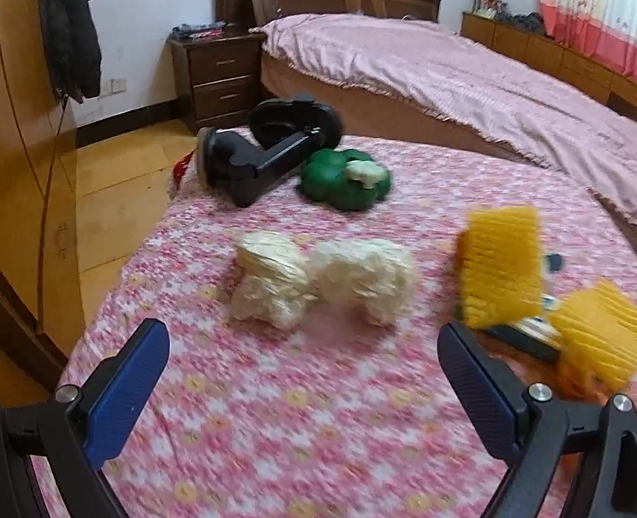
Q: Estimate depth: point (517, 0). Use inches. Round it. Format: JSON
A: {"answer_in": 87}
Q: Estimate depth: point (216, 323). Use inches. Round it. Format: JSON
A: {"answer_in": 8}
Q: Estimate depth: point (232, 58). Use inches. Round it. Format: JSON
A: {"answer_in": 56}
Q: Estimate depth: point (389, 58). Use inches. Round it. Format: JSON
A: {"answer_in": 45}
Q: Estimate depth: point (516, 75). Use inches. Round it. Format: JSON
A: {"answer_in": 55}
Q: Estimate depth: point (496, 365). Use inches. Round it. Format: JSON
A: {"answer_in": 3}
